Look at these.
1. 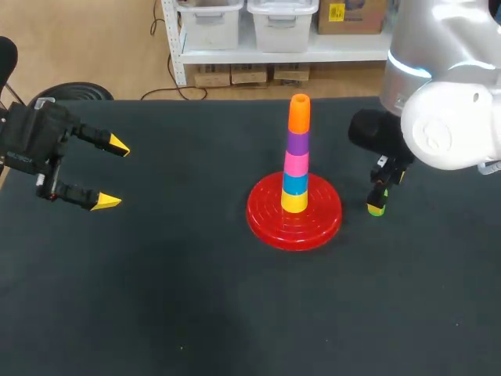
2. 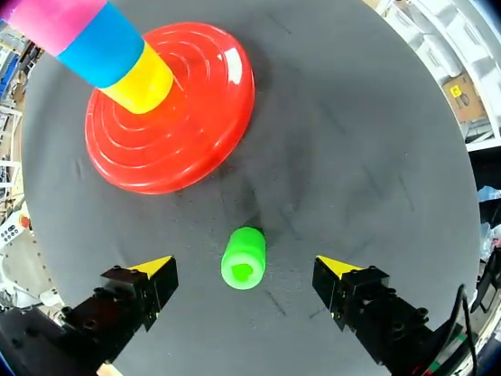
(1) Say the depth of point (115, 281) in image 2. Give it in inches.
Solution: The camera is 2.4 inches from point (115, 281) in image 2.
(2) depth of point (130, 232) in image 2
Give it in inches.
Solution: The camera is 5.9 inches from point (130, 232) in image 2.
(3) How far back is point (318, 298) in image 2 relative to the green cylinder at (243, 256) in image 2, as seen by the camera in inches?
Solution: By about 1.8 inches.
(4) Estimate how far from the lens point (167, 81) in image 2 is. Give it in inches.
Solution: The camera is 4.7 inches from point (167, 81) in image 2.
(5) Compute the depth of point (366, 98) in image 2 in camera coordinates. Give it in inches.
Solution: I'd estimate 5.4 inches.
